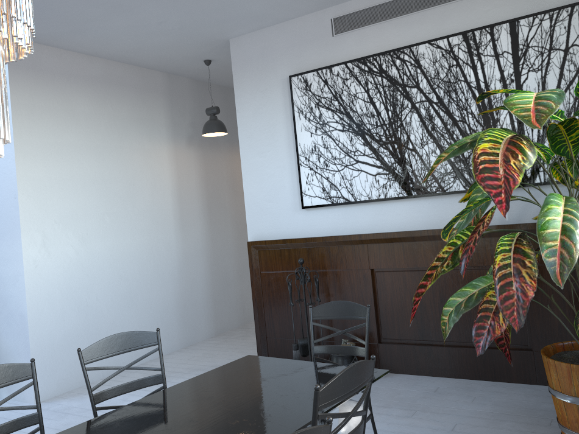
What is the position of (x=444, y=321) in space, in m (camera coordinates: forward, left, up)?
(3.31, -0.94, -0.64)

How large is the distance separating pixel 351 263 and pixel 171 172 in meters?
2.72

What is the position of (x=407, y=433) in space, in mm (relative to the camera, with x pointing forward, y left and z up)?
(3501, -752, -1376)

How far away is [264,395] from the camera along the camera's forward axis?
2372mm

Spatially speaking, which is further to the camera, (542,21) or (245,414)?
(542,21)

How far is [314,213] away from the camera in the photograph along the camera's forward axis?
5.08 m

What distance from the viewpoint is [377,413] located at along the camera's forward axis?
12.7 feet

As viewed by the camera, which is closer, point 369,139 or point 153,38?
point 369,139

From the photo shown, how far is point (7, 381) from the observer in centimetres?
233

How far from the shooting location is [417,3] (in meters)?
4.43

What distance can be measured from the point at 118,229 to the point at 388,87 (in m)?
3.17

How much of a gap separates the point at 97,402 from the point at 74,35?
3.66 meters

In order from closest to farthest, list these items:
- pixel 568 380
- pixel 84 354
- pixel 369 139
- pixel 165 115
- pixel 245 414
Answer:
pixel 245 414
pixel 84 354
pixel 568 380
pixel 369 139
pixel 165 115

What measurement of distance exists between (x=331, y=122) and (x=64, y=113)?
2.64 meters

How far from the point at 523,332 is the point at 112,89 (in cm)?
466

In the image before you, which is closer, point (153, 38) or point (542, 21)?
point (542, 21)

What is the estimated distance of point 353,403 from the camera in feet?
9.25

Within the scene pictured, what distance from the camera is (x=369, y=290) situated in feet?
15.7

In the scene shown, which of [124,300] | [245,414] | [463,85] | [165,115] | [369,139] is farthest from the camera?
[165,115]

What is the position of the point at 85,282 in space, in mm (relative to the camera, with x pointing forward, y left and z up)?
(5381, 2012, -648)

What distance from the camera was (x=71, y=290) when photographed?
524 cm

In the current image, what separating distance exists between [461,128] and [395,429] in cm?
231

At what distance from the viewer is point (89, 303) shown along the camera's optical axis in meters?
5.41
